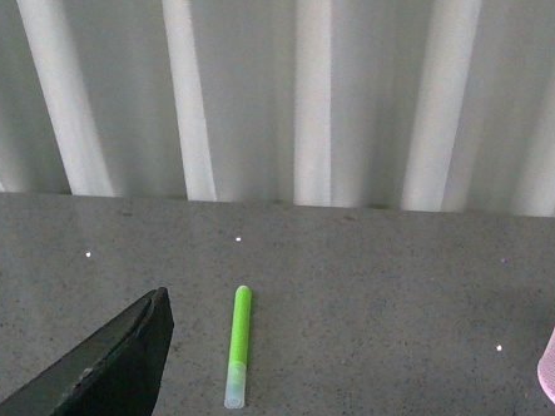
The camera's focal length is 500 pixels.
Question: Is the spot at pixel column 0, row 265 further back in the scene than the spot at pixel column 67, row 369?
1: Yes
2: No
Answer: 1

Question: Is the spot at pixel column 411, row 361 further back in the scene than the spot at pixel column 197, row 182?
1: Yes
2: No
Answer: 2

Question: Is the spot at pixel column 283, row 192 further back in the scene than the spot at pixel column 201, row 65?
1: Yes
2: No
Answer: 1

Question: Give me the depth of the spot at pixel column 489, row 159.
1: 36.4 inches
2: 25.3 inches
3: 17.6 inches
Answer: 2

